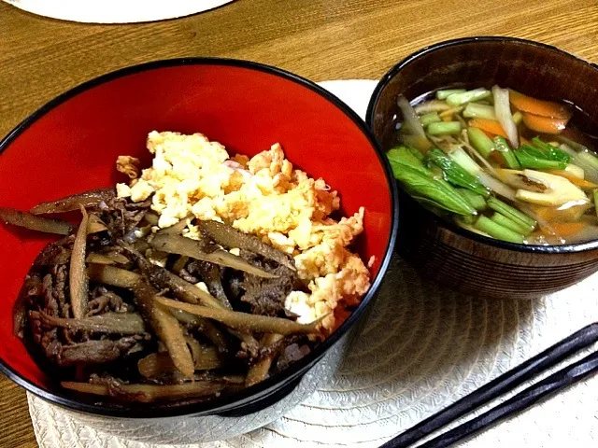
(1) distance the sliced carrot in soup @ [539, 106] and the braised beef slice @ [267, 287]
Give it in m. Digits only.
Solution: 0.174
(2) distance the green vegetable stalk @ [426, 183] and the shredded burdock root strip @ [243, 319]
Give it in m. Digits only.
Solution: 0.102
(3) distance pixel [163, 82] and the scrambled egg @ [259, 213]
Give it in m. Digits only.
Solution: 0.072
